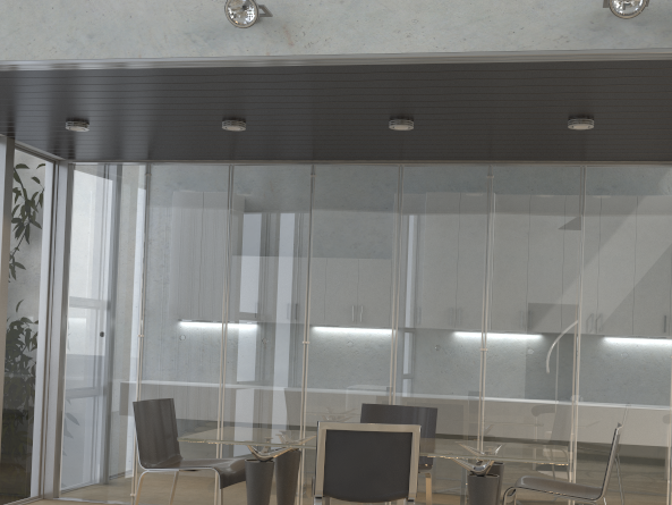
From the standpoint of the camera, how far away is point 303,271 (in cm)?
761

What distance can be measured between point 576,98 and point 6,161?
159 inches

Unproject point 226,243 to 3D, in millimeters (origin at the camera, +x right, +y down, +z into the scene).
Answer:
(-851, -67, 7821)

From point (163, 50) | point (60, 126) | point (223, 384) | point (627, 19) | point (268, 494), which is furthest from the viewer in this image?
point (223, 384)

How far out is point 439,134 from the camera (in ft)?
21.4

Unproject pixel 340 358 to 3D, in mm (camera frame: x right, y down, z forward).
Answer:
(34, 791, 7505)

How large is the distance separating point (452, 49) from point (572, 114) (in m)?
1.36

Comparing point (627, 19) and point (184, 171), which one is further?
point (184, 171)

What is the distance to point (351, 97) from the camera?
222 inches

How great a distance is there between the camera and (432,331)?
7.39 metres

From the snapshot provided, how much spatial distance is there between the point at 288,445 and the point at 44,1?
106 inches

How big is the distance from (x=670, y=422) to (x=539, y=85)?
9.70ft

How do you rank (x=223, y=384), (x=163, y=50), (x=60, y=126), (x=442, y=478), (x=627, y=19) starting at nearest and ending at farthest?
(x=627, y=19)
(x=163, y=50)
(x=60, y=126)
(x=442, y=478)
(x=223, y=384)

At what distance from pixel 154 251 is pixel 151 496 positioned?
74.9 inches

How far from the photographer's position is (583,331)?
718cm

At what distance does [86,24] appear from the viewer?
515 centimetres

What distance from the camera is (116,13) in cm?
512

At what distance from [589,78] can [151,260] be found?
4.02 m

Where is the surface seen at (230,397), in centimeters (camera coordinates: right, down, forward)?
(-81, 112, 769)

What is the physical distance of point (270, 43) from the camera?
4929 mm

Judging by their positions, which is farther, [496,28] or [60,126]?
[60,126]

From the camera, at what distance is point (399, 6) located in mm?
4808

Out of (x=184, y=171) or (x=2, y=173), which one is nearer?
(x=2, y=173)
